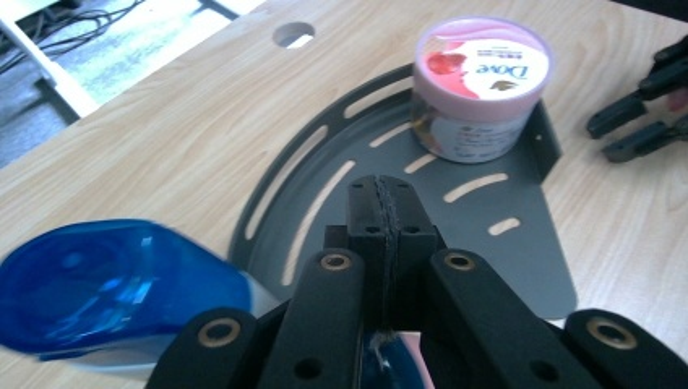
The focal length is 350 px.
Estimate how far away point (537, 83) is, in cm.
23.5
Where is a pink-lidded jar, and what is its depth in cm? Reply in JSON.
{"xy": [484, 59], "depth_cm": 25.0}
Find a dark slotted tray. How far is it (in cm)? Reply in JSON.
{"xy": [349, 146], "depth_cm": 30.9}
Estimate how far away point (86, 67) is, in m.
1.422
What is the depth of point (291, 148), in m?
0.269
